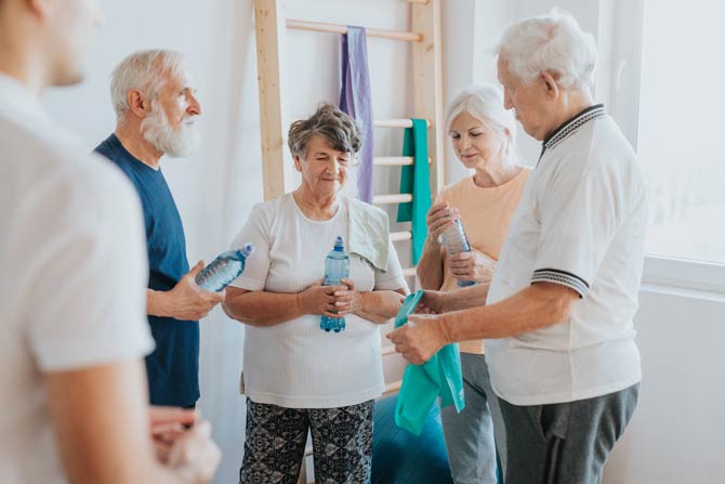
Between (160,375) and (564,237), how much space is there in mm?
1106

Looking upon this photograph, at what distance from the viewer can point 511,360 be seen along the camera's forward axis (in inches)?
61.2

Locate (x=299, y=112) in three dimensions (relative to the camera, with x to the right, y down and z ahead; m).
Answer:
(-0.24, -0.50, 2.79)

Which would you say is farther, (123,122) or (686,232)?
(686,232)

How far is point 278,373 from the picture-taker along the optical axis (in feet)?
6.70

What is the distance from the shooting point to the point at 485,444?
2268 mm

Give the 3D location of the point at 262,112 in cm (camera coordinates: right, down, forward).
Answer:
(-35, -46, 256)

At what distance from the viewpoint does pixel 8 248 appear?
677 millimetres

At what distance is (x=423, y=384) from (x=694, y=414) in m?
1.27

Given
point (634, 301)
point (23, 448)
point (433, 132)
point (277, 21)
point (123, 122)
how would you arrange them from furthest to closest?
point (433, 132), point (277, 21), point (123, 122), point (634, 301), point (23, 448)

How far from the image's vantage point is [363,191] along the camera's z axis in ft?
9.32

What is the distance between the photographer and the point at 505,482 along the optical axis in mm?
1651

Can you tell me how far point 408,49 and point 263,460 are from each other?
188cm

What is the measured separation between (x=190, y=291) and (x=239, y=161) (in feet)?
3.03

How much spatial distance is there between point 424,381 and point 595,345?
56cm

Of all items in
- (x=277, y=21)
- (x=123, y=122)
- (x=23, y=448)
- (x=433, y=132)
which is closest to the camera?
(x=23, y=448)

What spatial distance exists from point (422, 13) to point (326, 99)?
62cm

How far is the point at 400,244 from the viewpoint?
10.3 feet

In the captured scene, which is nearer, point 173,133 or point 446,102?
point 173,133

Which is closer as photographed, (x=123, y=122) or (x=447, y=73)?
(x=123, y=122)

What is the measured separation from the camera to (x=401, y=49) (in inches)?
123

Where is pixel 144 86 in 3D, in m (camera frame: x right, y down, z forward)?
(-0.57, -0.41, 1.90)

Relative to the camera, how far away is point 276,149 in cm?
253
